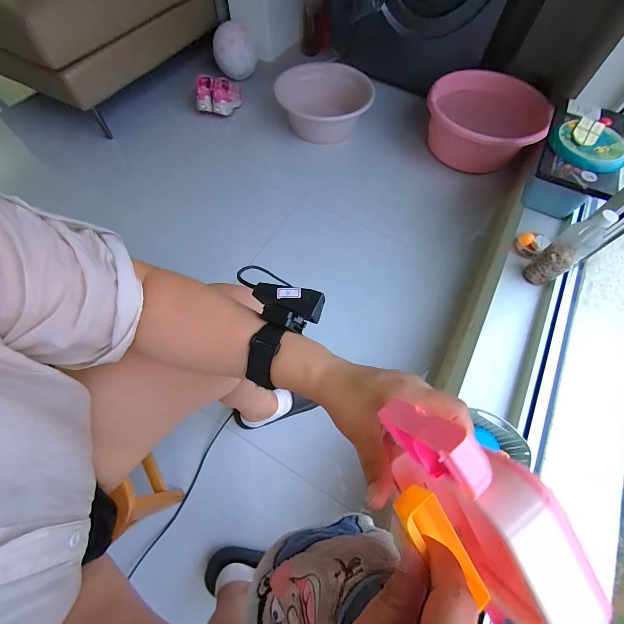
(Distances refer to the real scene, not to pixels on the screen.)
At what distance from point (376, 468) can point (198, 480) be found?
2.276 feet

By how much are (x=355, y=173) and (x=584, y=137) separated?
0.734 meters

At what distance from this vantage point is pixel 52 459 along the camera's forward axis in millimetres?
239

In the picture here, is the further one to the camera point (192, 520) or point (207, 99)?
point (207, 99)

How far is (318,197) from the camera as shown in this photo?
130.4 cm

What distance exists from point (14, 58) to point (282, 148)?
0.894 m

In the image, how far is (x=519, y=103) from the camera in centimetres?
125.5

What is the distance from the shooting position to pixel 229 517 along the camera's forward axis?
2.351ft

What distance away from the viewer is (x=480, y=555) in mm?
209

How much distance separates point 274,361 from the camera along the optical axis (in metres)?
0.278

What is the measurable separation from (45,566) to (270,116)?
142.8 centimetres

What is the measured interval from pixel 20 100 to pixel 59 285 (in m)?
1.842

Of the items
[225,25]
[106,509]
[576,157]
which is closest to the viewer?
[106,509]

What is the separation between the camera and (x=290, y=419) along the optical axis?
0.793m

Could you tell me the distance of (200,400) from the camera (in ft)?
1.362

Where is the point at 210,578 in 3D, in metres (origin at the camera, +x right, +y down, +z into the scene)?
(-0.203, 0.534, 0.598)

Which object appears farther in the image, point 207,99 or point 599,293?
point 207,99

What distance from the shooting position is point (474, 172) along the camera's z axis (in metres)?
1.248

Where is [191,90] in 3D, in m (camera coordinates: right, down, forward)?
(-0.499, -0.912, 1.231)

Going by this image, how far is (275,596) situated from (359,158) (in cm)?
137.7

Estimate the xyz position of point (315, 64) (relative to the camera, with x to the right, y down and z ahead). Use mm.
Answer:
(17, -1069, 1289)

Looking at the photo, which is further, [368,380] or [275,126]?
[275,126]

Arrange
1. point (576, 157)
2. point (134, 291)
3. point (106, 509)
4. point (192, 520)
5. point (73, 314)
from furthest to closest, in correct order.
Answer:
point (576, 157) → point (192, 520) → point (106, 509) → point (134, 291) → point (73, 314)
